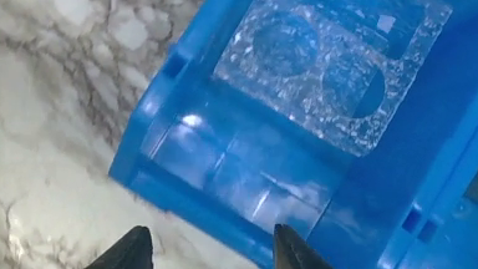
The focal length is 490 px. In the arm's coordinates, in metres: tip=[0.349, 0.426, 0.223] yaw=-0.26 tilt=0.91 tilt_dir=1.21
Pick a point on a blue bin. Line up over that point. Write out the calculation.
Blue bin: pixel (237, 163)
Going straight down, the gripper lands at: (194, 214)
Error right in the picture ≈ 0.033 m
Error up in the picture ≈ 0.033 m
Picture right, in the arm's axes = (cos(yaw), sin(yaw)) = (cos(-0.26), sin(-0.26)) = (0.966, -0.257)
Picture up, in the arm's axes = (-sin(yaw), cos(yaw)) = (0.257, 0.966)
Move = error right * picture right + error up * picture up = 0.033 * (0.966, -0.257) + 0.033 * (0.257, 0.966) = (0.040, 0.023) m
Goal = tip + move = (0.349, 0.426) + (0.040, 0.023) = (0.389, 0.449) m
Distance to move = sqrt(0.040^2 + 0.023^2) = 0.046 m
Lined up before moving (within 0.02 m)? 0.046 >= 0.02, so no
